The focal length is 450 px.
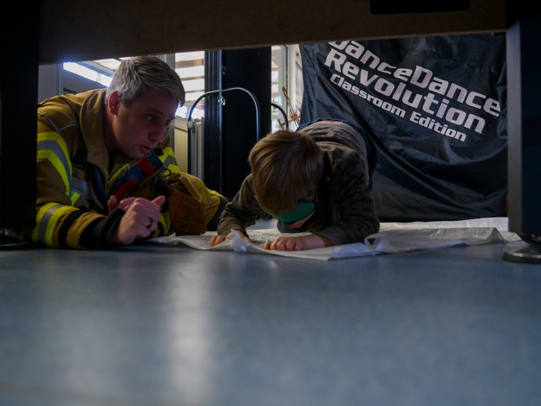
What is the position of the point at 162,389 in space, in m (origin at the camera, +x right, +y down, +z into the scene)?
(-0.07, 0.12, 0.29)

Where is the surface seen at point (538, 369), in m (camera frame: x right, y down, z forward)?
(0.19, 0.12, 0.32)

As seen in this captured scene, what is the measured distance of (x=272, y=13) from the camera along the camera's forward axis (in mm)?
945

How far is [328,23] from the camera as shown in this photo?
93 centimetres

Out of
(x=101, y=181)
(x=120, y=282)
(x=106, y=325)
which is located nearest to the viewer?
(x=106, y=325)

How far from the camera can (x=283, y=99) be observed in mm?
7476

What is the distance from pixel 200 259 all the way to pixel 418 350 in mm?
655

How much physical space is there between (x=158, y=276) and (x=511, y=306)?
19.7 inches

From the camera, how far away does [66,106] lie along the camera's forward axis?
1.37 meters

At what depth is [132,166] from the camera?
1495 mm

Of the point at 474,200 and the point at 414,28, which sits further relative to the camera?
the point at 474,200

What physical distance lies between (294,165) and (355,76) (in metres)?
2.41

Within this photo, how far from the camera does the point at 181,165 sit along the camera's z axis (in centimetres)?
403

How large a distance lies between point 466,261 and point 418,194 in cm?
244

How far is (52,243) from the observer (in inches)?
44.9

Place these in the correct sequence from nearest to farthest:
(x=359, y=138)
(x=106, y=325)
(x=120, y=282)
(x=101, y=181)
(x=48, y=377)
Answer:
(x=48, y=377) → (x=106, y=325) → (x=120, y=282) → (x=101, y=181) → (x=359, y=138)

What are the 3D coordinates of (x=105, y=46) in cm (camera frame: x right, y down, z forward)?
(-38, -36, 104)

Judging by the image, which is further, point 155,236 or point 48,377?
point 155,236

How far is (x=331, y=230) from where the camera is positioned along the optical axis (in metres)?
1.19

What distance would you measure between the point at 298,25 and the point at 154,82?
24.4 inches

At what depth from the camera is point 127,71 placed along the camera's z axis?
56.3 inches

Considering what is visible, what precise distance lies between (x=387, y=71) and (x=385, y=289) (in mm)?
2991

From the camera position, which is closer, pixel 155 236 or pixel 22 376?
pixel 22 376
